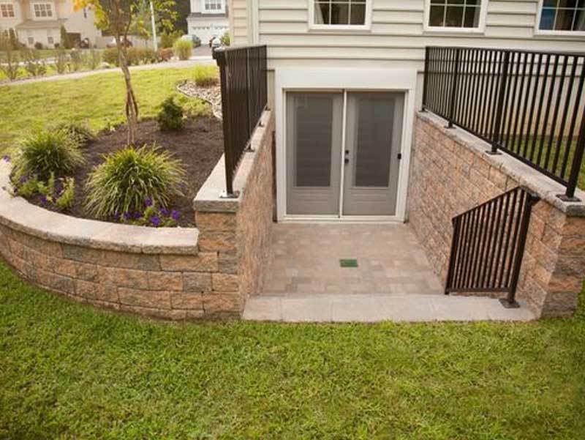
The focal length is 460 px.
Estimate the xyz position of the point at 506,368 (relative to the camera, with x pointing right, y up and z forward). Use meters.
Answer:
(1.51, -1.05, 3.24)

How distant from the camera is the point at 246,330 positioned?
3.62 metres

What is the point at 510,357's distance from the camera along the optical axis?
3.34m

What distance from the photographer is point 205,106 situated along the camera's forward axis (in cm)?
994

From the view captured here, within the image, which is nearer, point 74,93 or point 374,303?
point 374,303

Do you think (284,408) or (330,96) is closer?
(284,408)

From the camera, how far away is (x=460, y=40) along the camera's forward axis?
695 cm

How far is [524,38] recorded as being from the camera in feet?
23.0

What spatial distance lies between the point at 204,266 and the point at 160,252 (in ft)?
1.17

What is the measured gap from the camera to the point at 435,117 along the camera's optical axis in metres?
6.69

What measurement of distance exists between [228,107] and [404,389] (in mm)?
2312

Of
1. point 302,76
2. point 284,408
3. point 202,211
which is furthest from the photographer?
point 302,76

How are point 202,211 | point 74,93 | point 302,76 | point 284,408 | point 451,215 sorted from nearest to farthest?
point 284,408 → point 202,211 → point 451,215 → point 302,76 → point 74,93

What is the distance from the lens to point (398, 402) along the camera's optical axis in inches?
116

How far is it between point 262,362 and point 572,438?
1.97 m

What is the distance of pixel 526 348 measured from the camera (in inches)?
136

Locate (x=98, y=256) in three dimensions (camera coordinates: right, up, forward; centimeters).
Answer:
(-158, -30, 374)

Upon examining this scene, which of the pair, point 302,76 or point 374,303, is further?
point 302,76

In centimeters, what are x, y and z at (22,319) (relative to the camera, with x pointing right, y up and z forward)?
(-221, -82, 376)

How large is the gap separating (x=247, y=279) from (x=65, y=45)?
3657 cm

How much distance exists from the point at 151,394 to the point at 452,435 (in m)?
1.90

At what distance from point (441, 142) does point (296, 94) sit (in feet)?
7.97

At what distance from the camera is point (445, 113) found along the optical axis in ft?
20.7
